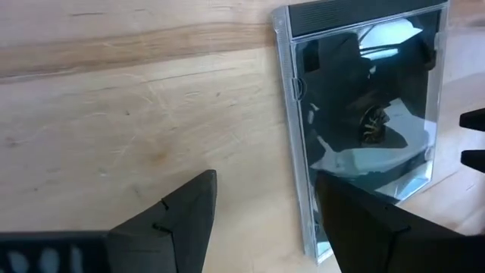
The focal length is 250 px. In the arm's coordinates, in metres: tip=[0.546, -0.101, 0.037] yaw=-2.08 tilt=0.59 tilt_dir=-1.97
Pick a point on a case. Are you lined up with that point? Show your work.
Case: at (364, 114)
Where the gripper would land: (253, 173)
Gap right in the image ≈ 0.077 m
Gap up in the image ≈ 0.021 m
Image right, in the arm's axes = (cos(yaw), sin(yaw)) = (cos(-2.08), sin(-2.08)) = (-0.487, -0.873)
Image up, in the arm's axes = (-sin(yaw), cos(yaw)) = (0.873, -0.487)
Move = gap right * image right + gap up * image up = 0.077 * (-0.487, -0.873) + 0.021 * (0.873, -0.487) = (-0.019, -0.077) m
New position = tip + move = (0.546, -0.101) + (-0.019, -0.077) = (0.527, -0.178) m
Distance to move = sqrt((-0.019)^2 + (-0.077)^2) = 0.079 m
Lined up (within 0.02 m)? 0.079 >= 0.02, so no
